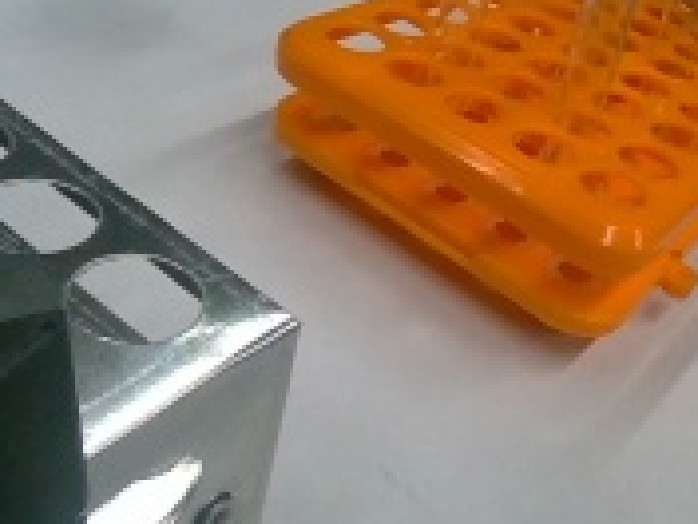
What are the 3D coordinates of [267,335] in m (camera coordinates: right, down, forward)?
(-0.011, 0.011, 0.126)

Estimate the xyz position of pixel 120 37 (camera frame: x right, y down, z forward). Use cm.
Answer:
(-8.5, -8.4, 33.2)

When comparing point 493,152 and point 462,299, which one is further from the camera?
point 462,299

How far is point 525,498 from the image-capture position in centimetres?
20.0

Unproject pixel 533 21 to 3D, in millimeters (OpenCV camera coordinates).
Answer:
(65, -84, 298)

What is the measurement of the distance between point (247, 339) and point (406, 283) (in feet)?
0.435

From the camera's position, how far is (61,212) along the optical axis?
0.250 metres

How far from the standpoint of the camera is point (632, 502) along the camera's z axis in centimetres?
20.5

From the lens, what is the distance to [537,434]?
216 mm

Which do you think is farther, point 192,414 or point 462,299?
point 462,299

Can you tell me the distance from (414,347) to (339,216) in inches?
2.24

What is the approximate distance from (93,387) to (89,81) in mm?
215

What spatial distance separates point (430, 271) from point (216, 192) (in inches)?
2.76

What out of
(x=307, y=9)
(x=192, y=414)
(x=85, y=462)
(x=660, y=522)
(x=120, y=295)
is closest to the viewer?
(x=85, y=462)

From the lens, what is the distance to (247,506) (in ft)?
0.495

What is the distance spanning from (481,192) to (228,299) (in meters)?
0.109

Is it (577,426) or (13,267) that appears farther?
(577,426)

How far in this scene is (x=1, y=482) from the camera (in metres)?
0.076

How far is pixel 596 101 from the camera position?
250 mm

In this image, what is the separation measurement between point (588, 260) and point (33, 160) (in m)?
0.128

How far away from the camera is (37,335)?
0.268 ft

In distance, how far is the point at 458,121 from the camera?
0.230m

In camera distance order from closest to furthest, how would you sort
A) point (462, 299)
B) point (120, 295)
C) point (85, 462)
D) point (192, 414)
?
point (85, 462)
point (192, 414)
point (120, 295)
point (462, 299)
